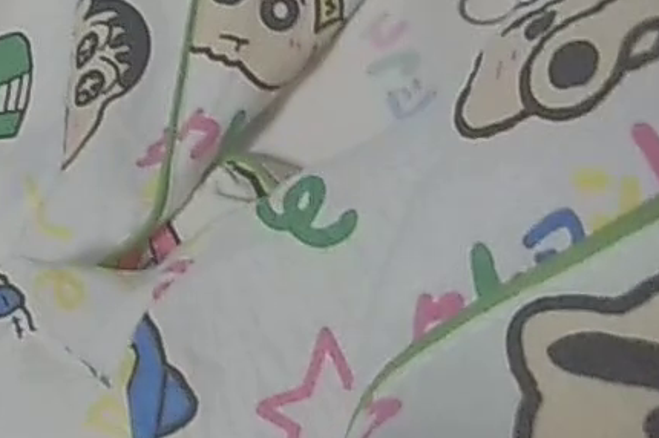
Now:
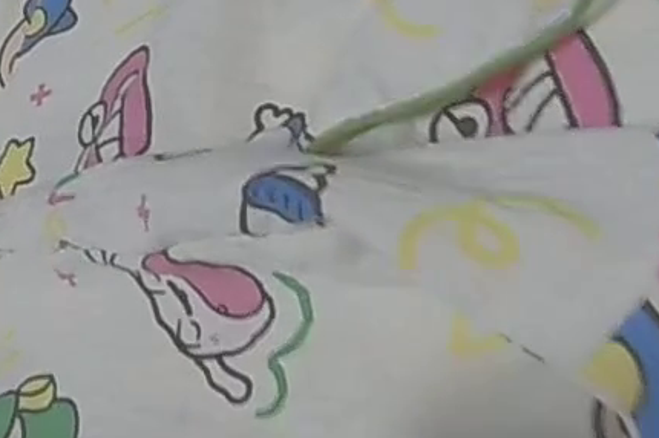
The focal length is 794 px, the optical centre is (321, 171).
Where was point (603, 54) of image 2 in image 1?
[183, 239]
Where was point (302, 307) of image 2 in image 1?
out of view
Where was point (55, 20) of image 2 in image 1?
out of view
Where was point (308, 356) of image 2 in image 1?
out of view
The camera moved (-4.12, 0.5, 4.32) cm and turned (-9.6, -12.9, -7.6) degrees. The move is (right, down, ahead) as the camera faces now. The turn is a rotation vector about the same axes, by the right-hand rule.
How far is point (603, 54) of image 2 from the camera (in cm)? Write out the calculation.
Match in image 1: (183, 239)
Lens distortion: too large to triangulate
Depth ≈ 13.9 cm
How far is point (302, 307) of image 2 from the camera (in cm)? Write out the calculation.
Match in image 1: out of view, so can't triangulate
Depth ≈ 16.6 cm
